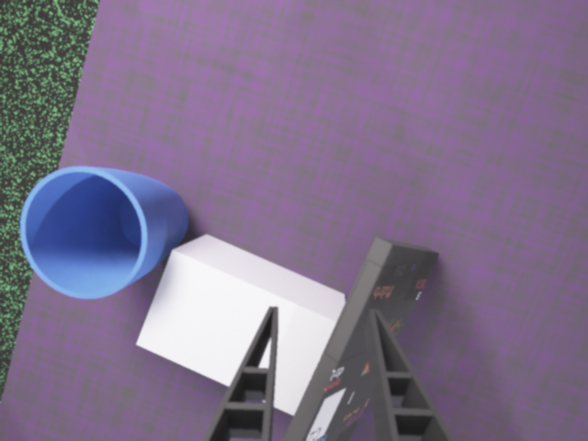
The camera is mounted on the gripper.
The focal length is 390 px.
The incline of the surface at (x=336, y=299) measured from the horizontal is 90 deg.
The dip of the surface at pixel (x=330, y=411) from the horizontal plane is 59 deg.
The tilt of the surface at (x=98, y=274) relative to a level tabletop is 86 deg.
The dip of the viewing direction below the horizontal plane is 82 deg.
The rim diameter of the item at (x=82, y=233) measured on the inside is 2 inches.
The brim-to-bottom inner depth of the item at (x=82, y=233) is 3 inches.
